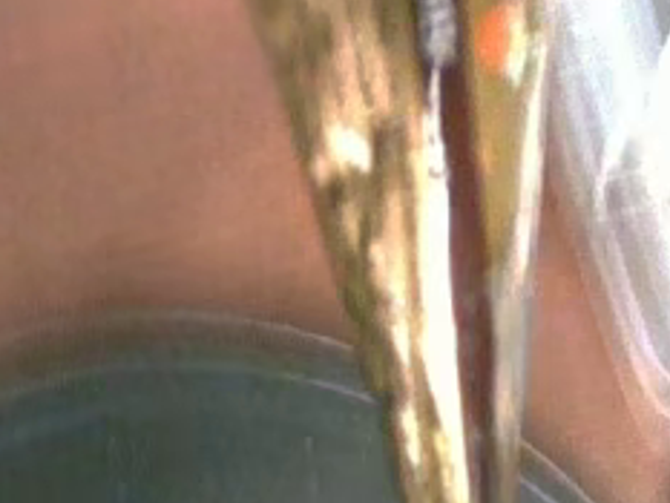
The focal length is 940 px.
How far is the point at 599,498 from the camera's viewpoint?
279mm

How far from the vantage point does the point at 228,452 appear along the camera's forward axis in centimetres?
30.7

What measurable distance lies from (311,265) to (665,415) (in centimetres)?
12.2

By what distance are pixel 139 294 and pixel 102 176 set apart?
0.042 metres

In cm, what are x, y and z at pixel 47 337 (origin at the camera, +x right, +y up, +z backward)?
(-9.5, -2.9, -33.0)

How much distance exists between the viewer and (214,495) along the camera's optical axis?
0.308 meters

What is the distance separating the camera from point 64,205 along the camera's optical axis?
0.332 meters

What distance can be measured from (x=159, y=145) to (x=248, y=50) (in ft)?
0.144

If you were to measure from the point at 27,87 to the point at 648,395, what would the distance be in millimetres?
233

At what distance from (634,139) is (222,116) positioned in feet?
0.445

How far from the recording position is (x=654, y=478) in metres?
0.276

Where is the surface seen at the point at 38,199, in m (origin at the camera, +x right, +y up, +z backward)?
(-0.099, 0.018, -0.335)

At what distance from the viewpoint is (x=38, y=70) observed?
1.110ft

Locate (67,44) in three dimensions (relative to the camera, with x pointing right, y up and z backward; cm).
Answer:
(-9.0, 7.1, -33.6)

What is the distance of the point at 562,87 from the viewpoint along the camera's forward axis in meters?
0.289

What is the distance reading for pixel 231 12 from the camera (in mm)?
323

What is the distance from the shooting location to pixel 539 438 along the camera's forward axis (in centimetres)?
28.6

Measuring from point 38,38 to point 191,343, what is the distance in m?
0.119
